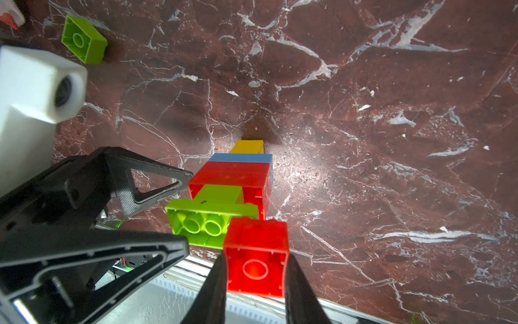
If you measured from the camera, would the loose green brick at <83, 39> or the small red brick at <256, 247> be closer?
the small red brick
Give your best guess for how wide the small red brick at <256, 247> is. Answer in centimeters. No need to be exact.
3 cm
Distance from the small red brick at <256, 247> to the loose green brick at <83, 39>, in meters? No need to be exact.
0.28 m
